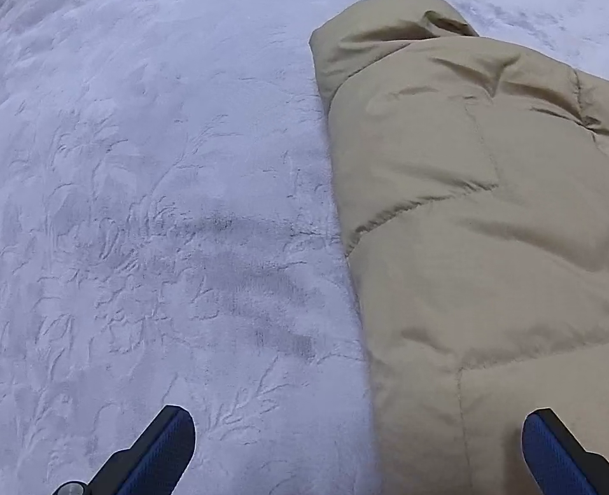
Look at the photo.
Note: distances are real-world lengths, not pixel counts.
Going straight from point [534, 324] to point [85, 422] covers 262 mm.
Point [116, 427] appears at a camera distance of 212 mm.
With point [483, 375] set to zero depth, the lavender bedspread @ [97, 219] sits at 147 mm.
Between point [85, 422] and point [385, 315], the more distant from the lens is point [85, 422].
